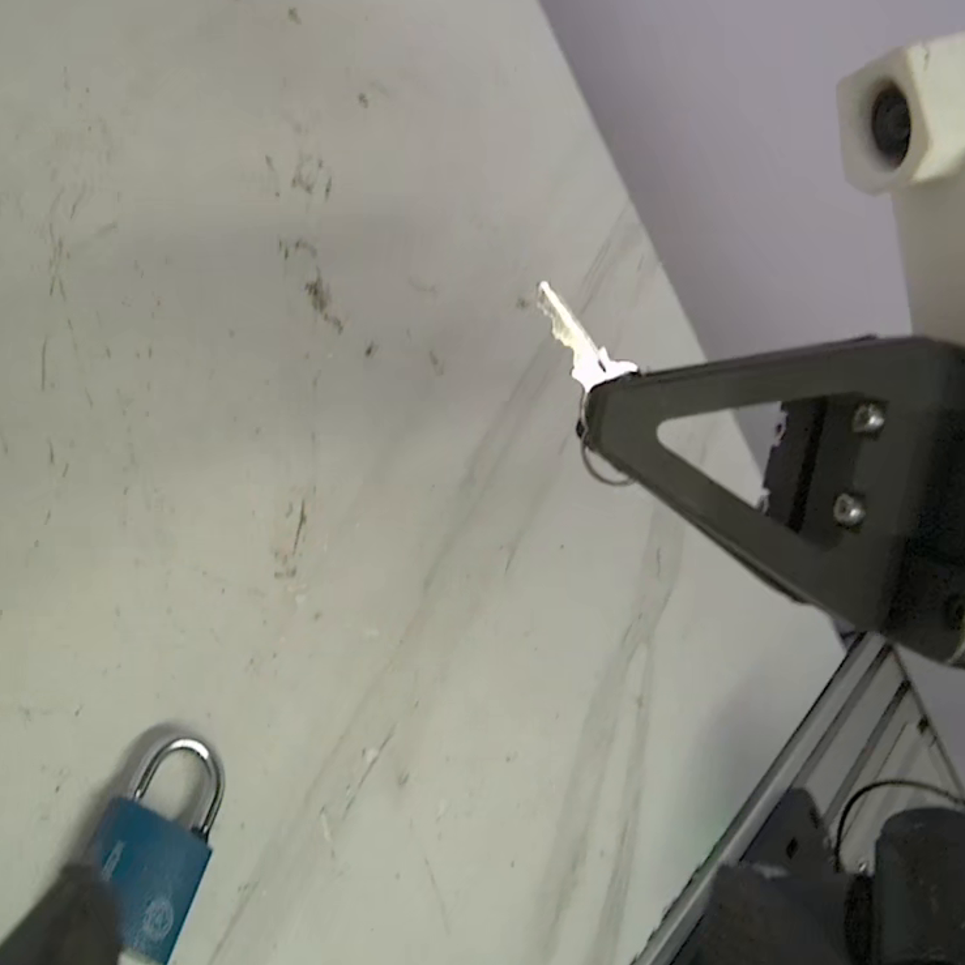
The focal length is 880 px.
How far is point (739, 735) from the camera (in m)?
0.53
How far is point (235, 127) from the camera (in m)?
0.43
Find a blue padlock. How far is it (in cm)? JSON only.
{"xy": [146, 853], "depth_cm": 27.4}
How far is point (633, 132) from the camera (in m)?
0.74
